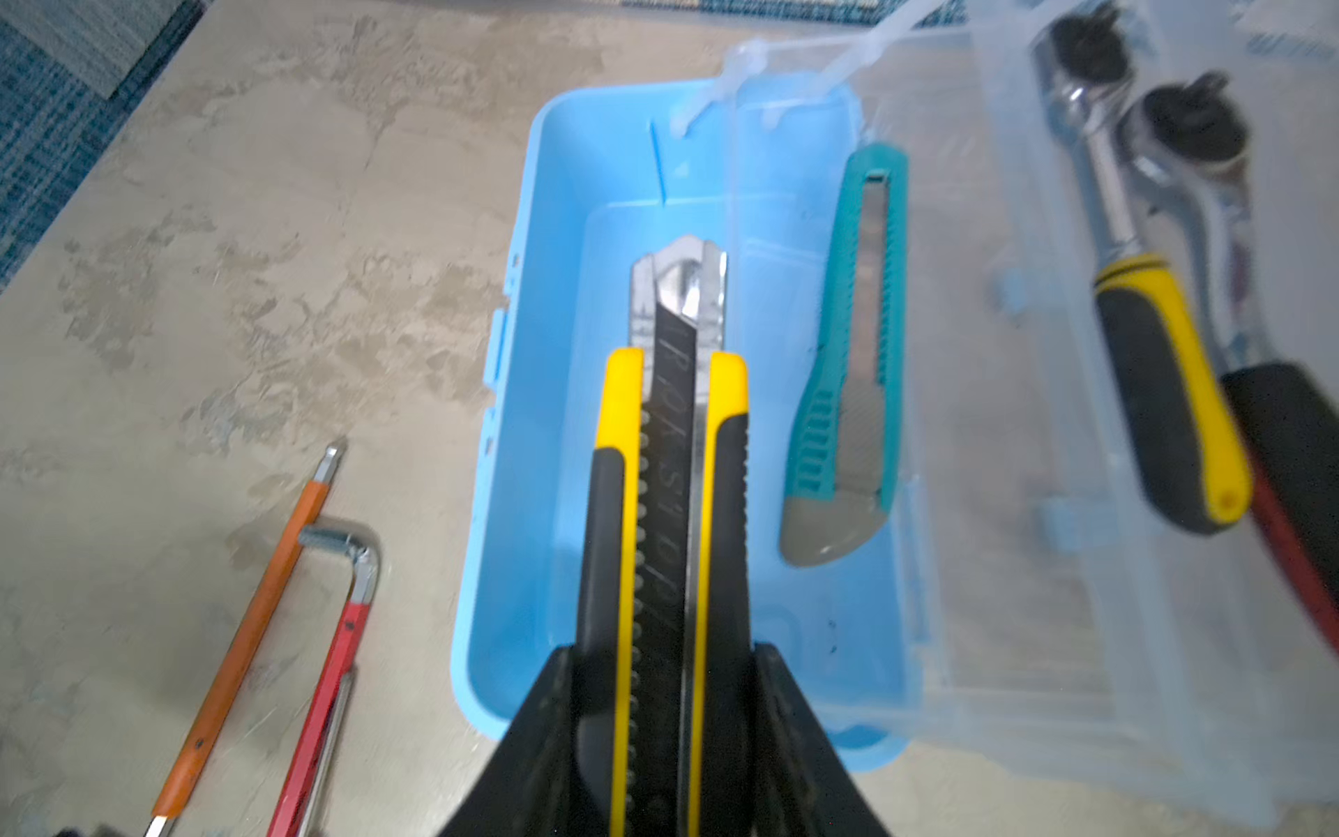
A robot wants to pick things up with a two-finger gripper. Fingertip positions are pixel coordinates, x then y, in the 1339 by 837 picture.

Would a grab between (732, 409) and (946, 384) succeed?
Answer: Yes

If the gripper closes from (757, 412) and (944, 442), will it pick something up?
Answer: Yes

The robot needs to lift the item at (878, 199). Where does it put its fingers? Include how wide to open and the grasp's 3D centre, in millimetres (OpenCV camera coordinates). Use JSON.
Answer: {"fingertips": [[757, 420], [913, 425]], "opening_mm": 58, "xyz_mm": [66, 4, 184]}

